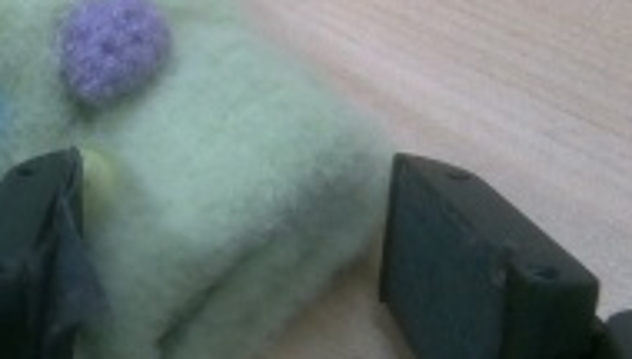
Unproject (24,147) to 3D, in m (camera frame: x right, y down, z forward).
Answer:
(-0.039, -0.004, 0.093)

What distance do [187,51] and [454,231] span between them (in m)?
0.04

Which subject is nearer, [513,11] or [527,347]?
[527,347]

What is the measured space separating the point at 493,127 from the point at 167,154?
62 millimetres

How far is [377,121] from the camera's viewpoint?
133 millimetres

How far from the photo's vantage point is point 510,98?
0.13 m

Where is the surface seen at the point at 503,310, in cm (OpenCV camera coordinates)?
(1.7, 1.2, 7.4)

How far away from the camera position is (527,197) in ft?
0.41

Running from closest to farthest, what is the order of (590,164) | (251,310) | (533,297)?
(533,297)
(251,310)
(590,164)

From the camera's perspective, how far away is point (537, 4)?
13.8 cm

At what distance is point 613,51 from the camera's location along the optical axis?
13.3cm

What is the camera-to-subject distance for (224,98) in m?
0.09

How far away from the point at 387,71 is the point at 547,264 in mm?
69

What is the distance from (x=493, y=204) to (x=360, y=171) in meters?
0.02

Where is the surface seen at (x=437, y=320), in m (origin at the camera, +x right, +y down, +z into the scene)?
(0.013, 0.016, 0.087)

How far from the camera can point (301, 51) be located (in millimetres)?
141

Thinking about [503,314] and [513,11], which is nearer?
[503,314]

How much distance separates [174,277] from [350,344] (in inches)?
1.60

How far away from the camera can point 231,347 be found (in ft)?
0.32

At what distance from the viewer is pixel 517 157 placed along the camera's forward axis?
0.13 meters

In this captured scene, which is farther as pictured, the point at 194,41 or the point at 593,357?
the point at 194,41

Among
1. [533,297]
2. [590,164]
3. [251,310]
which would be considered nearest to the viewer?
[533,297]

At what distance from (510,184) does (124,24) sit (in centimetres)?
6.9
